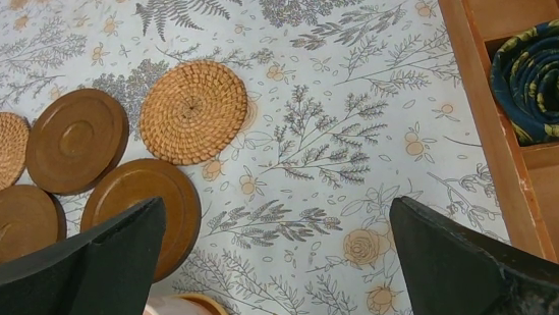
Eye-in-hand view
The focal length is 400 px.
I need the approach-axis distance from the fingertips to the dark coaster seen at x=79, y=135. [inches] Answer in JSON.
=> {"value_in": 7.3}
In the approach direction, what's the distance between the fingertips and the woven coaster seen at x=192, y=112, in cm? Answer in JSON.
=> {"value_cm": 18.7}
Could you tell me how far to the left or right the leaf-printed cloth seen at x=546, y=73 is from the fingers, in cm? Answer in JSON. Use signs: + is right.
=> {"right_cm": 18.3}
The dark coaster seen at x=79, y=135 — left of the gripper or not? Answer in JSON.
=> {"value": true}
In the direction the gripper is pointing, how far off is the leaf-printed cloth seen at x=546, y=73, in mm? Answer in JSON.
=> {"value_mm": 137}
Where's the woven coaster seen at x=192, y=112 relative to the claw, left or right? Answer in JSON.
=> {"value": "left"}
